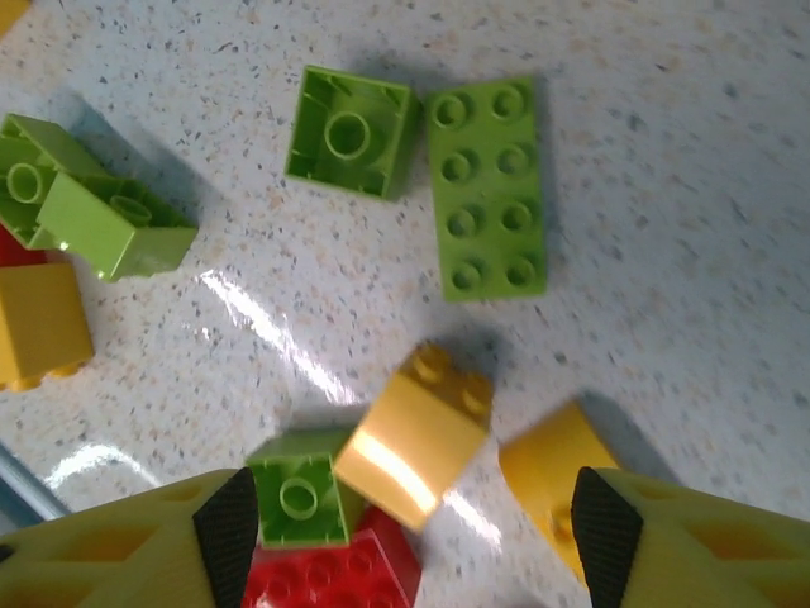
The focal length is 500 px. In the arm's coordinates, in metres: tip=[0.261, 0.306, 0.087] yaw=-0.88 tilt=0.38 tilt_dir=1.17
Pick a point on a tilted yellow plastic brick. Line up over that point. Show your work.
Tilted yellow plastic brick: at (411, 446)
Spot straight below the gripper: (442, 414)
Offset right in the picture ≈ -0.008 m
Offset up in the picture ≈ -0.010 m
Picture right, in the arm's axes = (cos(yaw), sin(yaw)) = (cos(-0.88), sin(-0.88)) = (0.637, -0.771)
Picture up, in the arm's axes = (-sin(yaw), cos(yaw)) = (0.771, 0.637)
Move = offset right * picture right + offset up * picture up = -0.008 * (0.637, -0.771) + (-0.010) * (0.771, 0.637) = (-0.013, 0.000) m
New position = tip + move = (0.261, 0.306) + (-0.013, 0.000) = (0.248, 0.306) m
Length of the move = sqrt((-0.013)^2 + 0.000^2) = 0.013 m
Lined up to begin with (within 0.02 m)? 0.013 < 0.02, so yes
